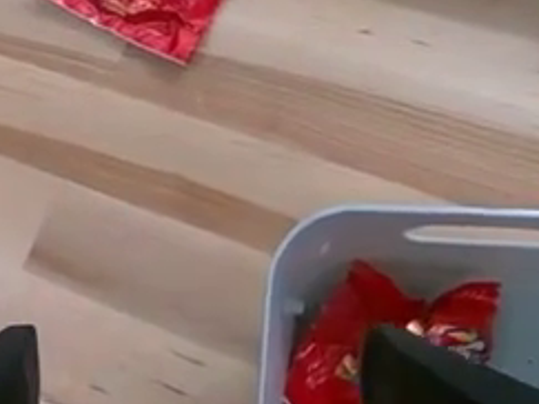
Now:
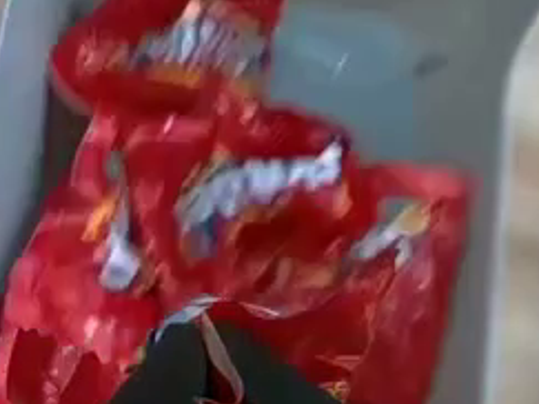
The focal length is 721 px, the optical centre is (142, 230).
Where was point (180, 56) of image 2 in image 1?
hidden
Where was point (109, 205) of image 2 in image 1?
out of view
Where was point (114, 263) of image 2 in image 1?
out of view
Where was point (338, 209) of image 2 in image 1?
out of view
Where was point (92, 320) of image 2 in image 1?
out of view
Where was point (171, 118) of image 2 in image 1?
out of view
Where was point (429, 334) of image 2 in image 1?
out of view
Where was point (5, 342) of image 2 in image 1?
out of view
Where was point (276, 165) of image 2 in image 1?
out of view
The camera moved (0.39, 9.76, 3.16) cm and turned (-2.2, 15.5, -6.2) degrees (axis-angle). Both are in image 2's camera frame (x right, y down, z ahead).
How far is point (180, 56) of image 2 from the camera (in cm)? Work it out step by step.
Match in image 1: hidden, so can't triangulate
Depth ≈ 22.0 cm
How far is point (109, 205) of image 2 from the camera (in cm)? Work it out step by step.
Match in image 1: out of view, so can't triangulate
Depth ≈ 20.6 cm
